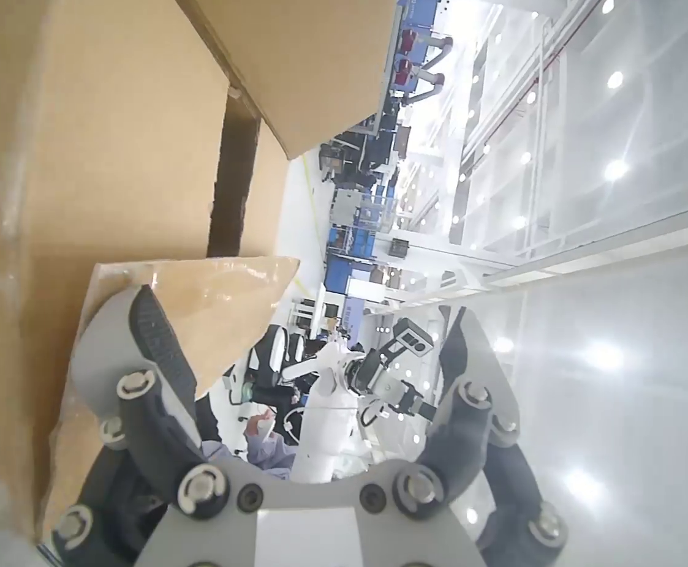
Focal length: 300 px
The spot at pixel <606, 45> is at a depth of 4.39 metres.
A straight line from the spot at pixel <564, 155> to the spot at pixel <575, 446> would be 4.57 metres long.
In this photo, of the spot at pixel <500, 321> and the spot at pixel <630, 411>, the more distant one is the spot at pixel <500, 321>.
As for the spot at pixel <522, 301> and the spot at pixel <575, 446>, the farther away is the spot at pixel <522, 301>.
The actual distance between the spot at pixel <500, 321> and the spot at pixel <630, 411> is close to 2.37 metres.
The estimated depth of the spot at pixel <564, 155> from the camera is 5.01 metres.
The distance from the camera to the spot at pixel <580, 101> is 4.78 metres.
